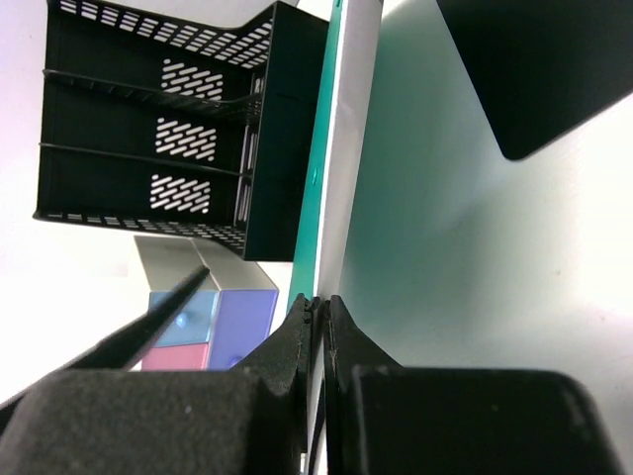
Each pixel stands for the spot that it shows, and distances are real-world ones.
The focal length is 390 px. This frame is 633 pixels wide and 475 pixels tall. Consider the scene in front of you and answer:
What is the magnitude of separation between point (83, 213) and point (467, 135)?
0.482 meters

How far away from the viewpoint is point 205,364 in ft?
1.629

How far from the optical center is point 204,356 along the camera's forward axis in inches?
19.33

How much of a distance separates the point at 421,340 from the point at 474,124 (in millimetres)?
163

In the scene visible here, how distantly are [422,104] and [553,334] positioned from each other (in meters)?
0.194

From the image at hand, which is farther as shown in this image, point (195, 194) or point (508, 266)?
point (195, 194)

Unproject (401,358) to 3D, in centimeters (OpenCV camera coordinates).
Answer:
(6.5, 9.7, 31.7)

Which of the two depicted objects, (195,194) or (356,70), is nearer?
(356,70)

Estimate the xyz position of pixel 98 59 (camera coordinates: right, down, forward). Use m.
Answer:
(-0.281, -0.227, 0.484)

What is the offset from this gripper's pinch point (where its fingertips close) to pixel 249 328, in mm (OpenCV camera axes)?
(-91, 91, 358)

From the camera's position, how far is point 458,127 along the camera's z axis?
0.918 ft

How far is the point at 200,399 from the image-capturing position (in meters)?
0.033

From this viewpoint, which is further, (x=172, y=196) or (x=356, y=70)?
(x=172, y=196)

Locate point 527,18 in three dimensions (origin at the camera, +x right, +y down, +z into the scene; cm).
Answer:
(12.8, -13.7, 23.8)

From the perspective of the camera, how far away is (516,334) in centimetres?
23.5

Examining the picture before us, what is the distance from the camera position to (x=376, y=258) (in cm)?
34.9

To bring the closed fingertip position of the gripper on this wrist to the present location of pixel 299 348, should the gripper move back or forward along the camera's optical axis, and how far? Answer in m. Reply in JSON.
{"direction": "back", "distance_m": 0.058}

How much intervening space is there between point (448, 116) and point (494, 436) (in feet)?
0.952

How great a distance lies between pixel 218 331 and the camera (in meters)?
0.484

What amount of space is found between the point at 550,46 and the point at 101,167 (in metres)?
0.522

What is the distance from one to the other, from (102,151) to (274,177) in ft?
0.920

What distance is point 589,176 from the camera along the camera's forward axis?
0.205 metres

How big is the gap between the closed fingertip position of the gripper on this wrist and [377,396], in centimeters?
11.7

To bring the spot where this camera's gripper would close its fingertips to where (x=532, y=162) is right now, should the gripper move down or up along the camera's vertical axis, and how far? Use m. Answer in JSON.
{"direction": "up", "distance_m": 0.070}

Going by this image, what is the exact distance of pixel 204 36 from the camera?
472 mm

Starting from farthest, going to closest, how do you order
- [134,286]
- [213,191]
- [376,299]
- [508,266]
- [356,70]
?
1. [213,191]
2. [134,286]
3. [376,299]
4. [508,266]
5. [356,70]

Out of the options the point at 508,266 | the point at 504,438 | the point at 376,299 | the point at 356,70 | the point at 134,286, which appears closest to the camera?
the point at 504,438
